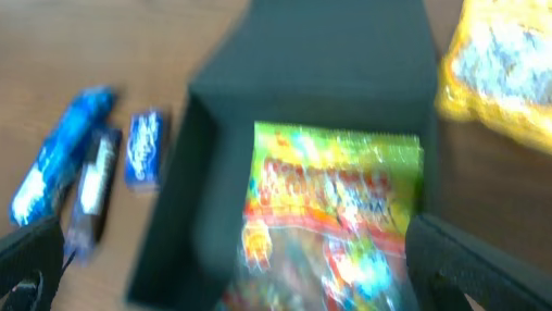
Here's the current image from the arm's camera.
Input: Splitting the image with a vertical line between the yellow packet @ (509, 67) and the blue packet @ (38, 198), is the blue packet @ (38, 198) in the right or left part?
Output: Left.
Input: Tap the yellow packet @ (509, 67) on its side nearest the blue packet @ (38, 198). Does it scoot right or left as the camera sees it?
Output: Right.
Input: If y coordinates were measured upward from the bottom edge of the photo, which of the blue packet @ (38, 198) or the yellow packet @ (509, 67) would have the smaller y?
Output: The blue packet.
